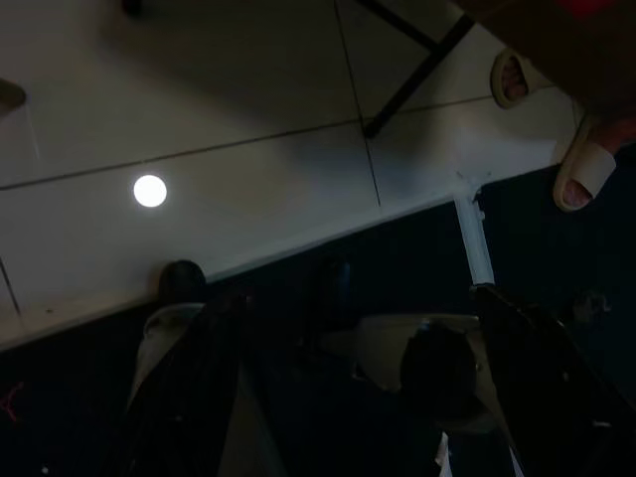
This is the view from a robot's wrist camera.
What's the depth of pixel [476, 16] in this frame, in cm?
35.5 cm
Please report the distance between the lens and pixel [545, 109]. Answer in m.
0.913 m
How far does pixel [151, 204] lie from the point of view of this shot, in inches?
23.3 in
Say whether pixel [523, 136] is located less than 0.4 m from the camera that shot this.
No
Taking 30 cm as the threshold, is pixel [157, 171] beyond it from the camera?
Yes
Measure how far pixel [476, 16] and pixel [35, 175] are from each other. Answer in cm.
56.0 cm
